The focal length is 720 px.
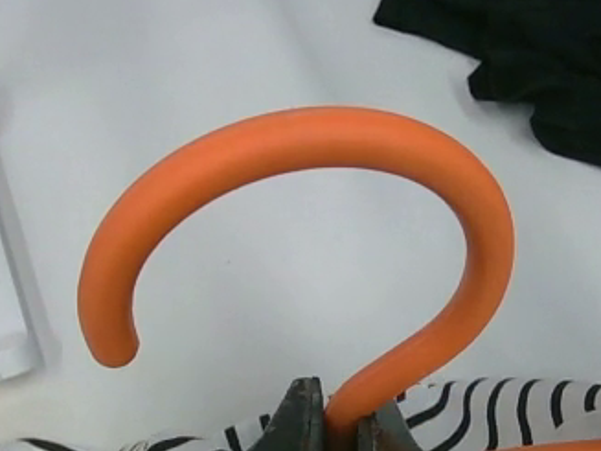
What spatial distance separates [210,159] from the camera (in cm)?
8.3

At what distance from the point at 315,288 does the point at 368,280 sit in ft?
0.10

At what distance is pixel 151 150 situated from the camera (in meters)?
0.46

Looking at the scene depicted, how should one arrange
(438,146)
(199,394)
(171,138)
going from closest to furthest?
(438,146) < (199,394) < (171,138)

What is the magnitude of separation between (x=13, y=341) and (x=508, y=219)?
31.9 centimetres

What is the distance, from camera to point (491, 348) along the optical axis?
39.3 cm

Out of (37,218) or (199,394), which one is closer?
(199,394)

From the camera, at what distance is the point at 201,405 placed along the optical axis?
365mm

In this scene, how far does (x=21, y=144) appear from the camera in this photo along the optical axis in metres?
0.45

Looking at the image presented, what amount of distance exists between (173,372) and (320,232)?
120 millimetres

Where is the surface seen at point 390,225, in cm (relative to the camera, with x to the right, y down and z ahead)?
(5.5, 0.1, 43.6)

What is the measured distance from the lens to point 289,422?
0.378ft

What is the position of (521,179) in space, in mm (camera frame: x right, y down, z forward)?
(142, -29, 462)

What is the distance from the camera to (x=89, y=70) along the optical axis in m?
0.49

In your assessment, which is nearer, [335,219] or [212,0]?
[335,219]

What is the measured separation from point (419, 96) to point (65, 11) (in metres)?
0.25

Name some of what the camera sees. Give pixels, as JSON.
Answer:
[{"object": "hanger", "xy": [293, 137]}]

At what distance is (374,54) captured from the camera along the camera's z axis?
517mm
